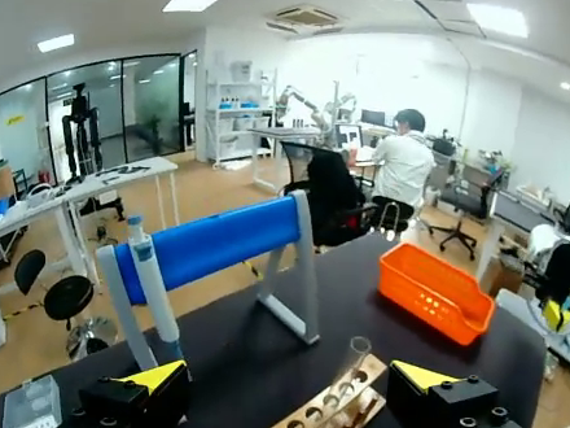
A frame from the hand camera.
1. Along the viewing direction, how far away is the pipette seen at [149, 279]?
0.25 m.
2. Give me the depth of the spot at pixel [148, 164].
1.78 m.
3. checking depth order, the spot at pixel [406, 188] or the spot at pixel [118, 374] nearer the camera?
The spot at pixel [118, 374].
4. Estimate the camera's range to the spot at pixel [79, 135].
2.21 m.
